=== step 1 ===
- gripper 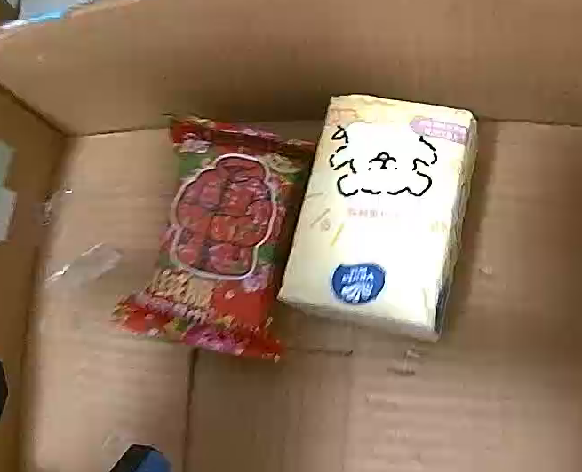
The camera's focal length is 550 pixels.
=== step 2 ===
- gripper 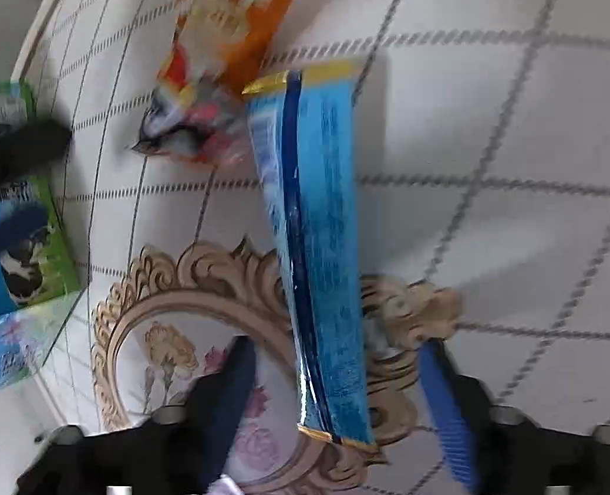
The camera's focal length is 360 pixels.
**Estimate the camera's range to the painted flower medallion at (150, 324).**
9.1 inches

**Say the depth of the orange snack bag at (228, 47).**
5.5 inches

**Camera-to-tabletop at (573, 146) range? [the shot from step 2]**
4.0 inches

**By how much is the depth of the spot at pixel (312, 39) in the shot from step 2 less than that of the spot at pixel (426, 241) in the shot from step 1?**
2.2 inches

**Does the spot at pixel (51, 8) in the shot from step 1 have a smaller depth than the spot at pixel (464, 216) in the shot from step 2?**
nope

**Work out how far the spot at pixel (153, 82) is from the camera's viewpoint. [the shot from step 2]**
7.5 inches

